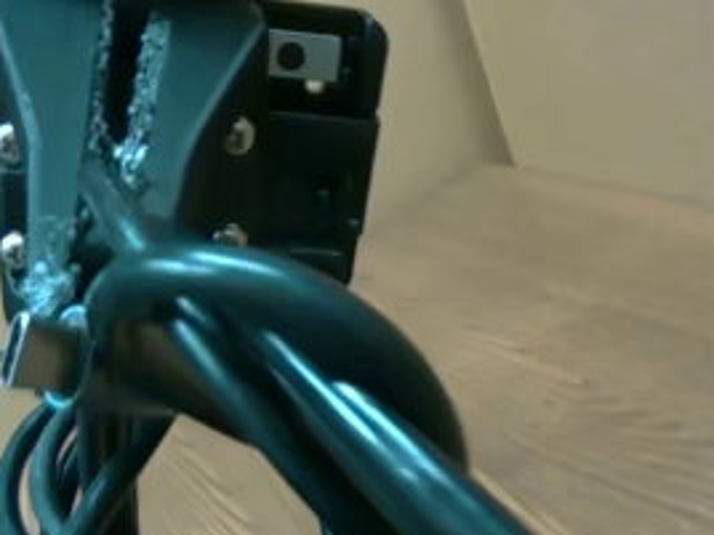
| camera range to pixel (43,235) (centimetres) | 11.4 |
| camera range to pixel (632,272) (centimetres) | 81.7 |
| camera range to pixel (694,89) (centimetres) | 82.0 |
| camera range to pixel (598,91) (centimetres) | 93.7 |
